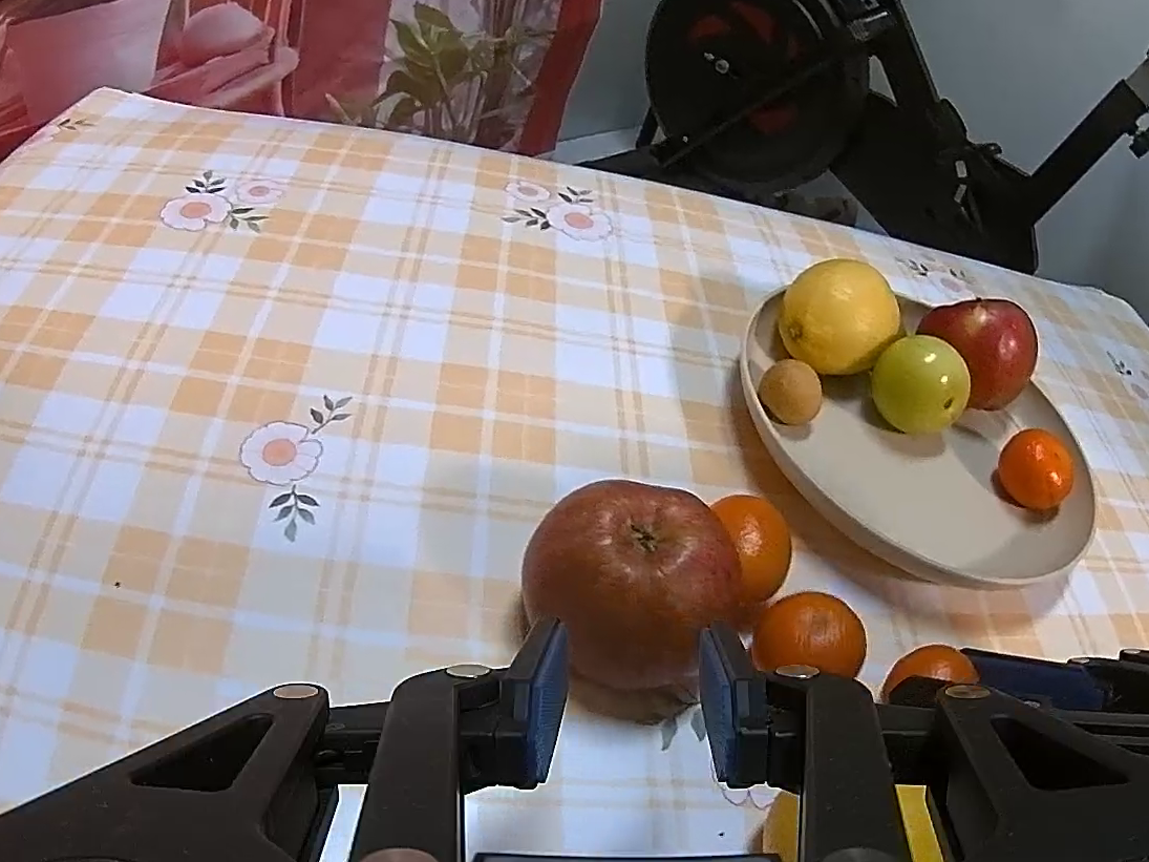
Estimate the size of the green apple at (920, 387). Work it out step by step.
True span ≈ 4.5 cm
Edges: (920, 335), (920, 433)
Span in the image = 433 - 335 = 98 px
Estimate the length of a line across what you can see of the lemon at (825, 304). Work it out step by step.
True span ≈ 5.3 cm
Edges: (795, 278), (879, 353)
Span in the image = sqrt((879 - 795)^2 + (353 - 278)^2) = 113 px
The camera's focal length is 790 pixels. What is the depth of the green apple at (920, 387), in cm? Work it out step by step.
Distance from the camera = focal length * true span / span in the image = 790 * 4.5 / 98 = 36.3 cm
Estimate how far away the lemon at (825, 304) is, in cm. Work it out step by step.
Distance from the camera = focal length * true span / span in the image = 790 * 5.3 / 113 = 37.1 cm
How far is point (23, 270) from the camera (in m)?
0.286
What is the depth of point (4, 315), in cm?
26.6
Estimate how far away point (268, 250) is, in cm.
34.2
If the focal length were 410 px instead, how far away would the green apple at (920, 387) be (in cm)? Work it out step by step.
Distance from the camera = focal length * true span / span in the image = 410 * 4.5 / 98 = 18.8 cm
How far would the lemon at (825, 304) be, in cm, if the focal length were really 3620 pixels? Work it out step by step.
Distance from the camera = focal length * true span / span in the image = 3620 * 5.3 / 113 = 169.8 cm
